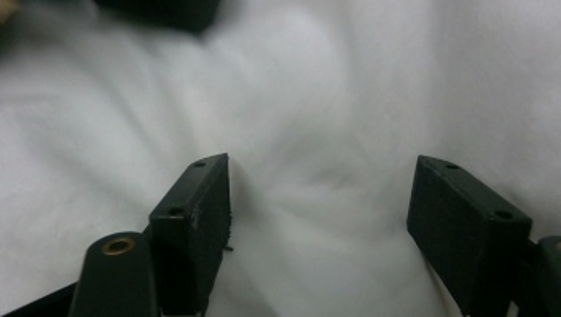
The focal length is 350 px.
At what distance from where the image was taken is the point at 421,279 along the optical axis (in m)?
0.117

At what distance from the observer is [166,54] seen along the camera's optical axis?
183mm

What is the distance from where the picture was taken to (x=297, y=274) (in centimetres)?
13.0

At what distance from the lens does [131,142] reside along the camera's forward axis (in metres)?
0.163

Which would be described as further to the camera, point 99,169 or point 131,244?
point 99,169

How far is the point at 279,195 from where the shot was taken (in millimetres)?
141

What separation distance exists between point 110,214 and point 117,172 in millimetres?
20

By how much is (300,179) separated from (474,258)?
8.5cm

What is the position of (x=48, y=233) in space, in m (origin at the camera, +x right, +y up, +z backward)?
(-0.091, -0.030, -0.136)

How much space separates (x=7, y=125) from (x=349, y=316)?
0.179 m

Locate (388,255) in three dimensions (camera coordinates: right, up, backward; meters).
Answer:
(0.040, -0.037, -0.128)

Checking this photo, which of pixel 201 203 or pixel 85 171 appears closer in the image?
pixel 201 203

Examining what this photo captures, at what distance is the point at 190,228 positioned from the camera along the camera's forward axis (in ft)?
0.233

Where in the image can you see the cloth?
(396, 80)

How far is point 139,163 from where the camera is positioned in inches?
6.17

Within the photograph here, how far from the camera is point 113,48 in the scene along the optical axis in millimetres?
185
